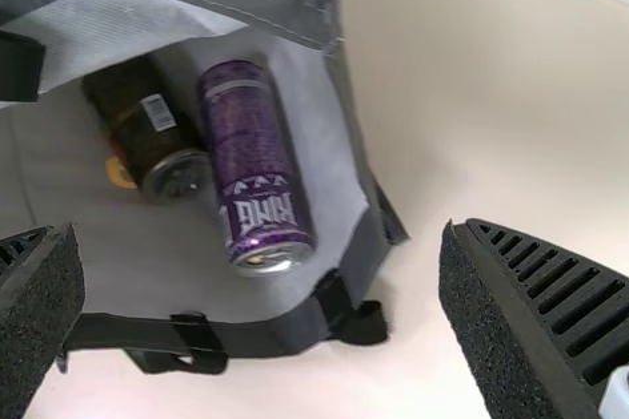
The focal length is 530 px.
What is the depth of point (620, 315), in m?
0.078
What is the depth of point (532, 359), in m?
0.072
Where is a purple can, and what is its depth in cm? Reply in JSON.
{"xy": [257, 182], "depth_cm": 36.9}
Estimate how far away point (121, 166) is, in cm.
41.6
